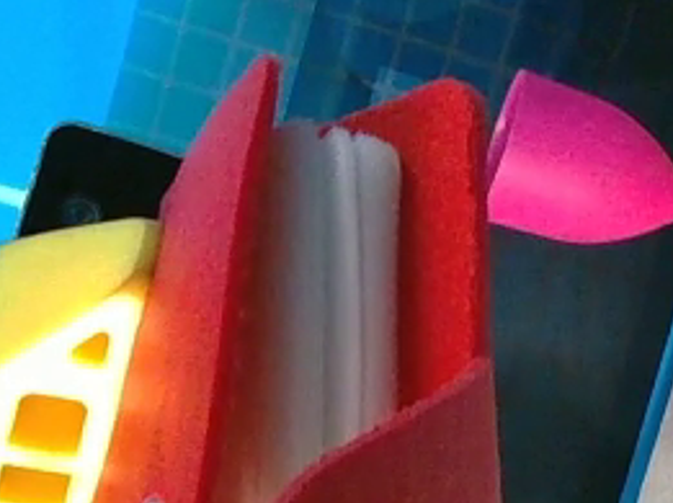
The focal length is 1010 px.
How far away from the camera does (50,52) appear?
715mm

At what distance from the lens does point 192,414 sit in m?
0.11

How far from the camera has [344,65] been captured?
716mm

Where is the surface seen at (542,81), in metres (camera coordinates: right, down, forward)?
(0.109, -0.090, 0.535)

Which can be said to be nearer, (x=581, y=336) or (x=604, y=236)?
(x=604, y=236)

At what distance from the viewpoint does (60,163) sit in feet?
0.82

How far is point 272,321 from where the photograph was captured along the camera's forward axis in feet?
0.38

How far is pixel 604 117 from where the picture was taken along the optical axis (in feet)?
1.73

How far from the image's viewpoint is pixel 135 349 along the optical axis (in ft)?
0.49

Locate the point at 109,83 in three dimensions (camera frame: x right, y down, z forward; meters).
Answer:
(-0.147, -0.109, 0.715)

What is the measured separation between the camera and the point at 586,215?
0.53 meters

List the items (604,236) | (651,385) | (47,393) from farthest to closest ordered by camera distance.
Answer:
1. (651,385)
2. (604,236)
3. (47,393)

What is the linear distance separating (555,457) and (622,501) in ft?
0.19

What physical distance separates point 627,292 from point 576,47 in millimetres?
177

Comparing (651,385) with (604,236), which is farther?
(651,385)

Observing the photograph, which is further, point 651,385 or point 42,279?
point 651,385

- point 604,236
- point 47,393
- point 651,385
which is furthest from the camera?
point 651,385

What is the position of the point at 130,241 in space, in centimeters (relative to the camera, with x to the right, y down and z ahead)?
(-3.0, -0.1, 15.6)

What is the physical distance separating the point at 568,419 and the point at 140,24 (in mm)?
397

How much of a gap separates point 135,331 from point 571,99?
0.42 meters

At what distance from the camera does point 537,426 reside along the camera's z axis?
0.71 m

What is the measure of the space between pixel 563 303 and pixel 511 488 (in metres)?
0.14
